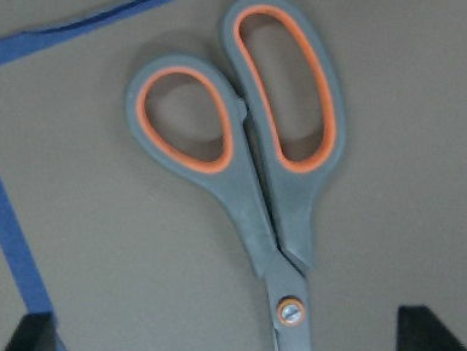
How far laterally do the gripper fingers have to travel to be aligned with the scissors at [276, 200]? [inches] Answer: 0.9 in to the right.
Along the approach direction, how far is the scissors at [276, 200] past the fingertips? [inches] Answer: About 2.1 in.
